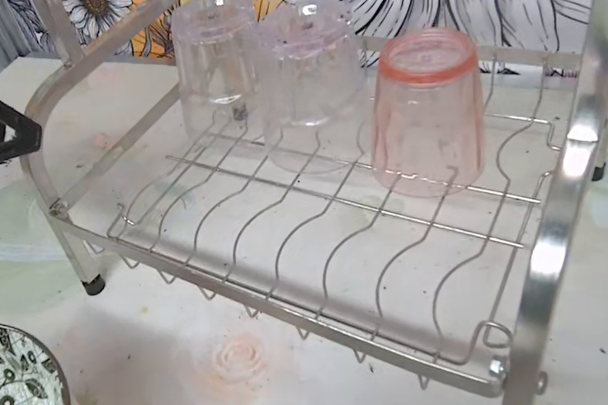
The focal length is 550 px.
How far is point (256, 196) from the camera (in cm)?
48.0
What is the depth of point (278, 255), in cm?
42.2
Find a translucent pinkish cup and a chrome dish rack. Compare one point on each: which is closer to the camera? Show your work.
Translucent pinkish cup: at (431, 90), depth ≈ 31.1 cm
Chrome dish rack: at (425, 283), depth ≈ 37.7 cm
Depths: 31.1 < 37.7
Closer: translucent pinkish cup
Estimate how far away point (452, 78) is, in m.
0.31
